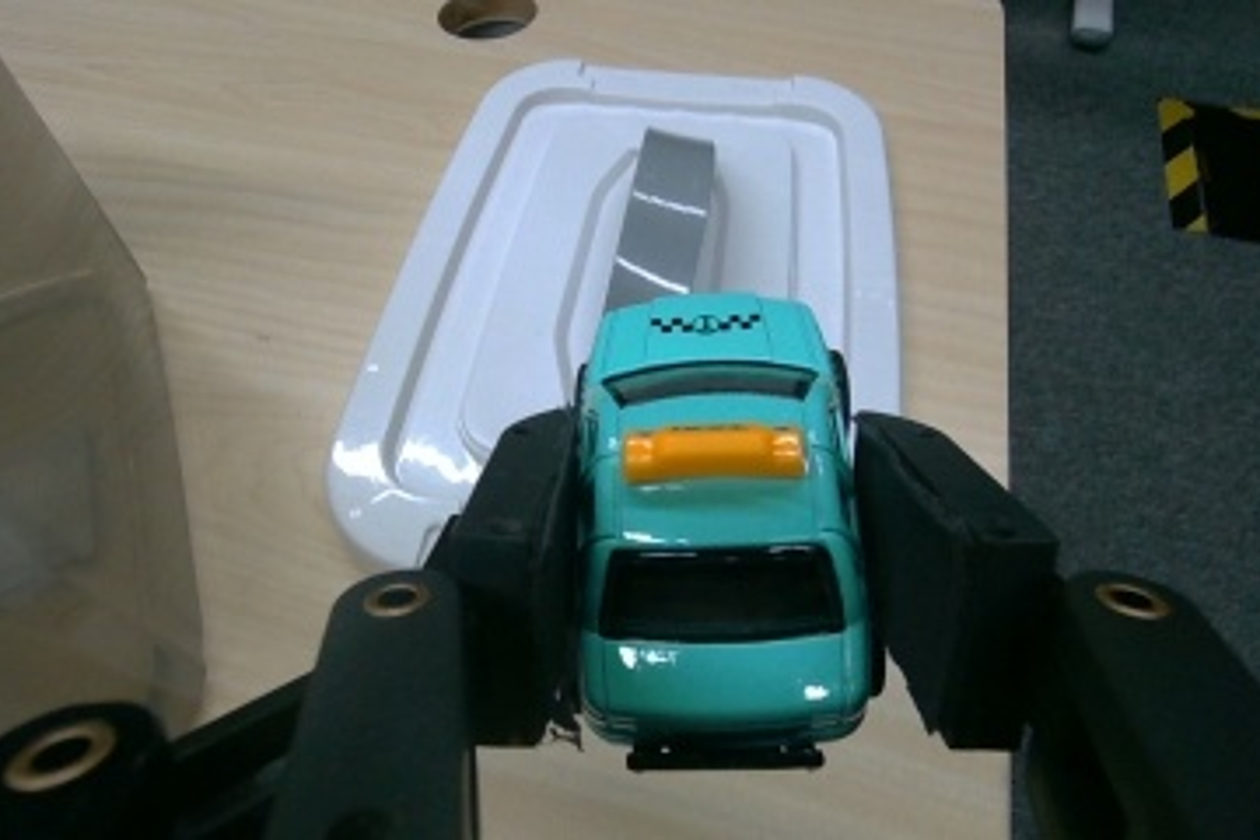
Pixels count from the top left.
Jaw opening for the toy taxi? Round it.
3 centimeters.
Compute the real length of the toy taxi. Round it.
6 centimeters.
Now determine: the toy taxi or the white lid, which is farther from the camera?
The white lid.
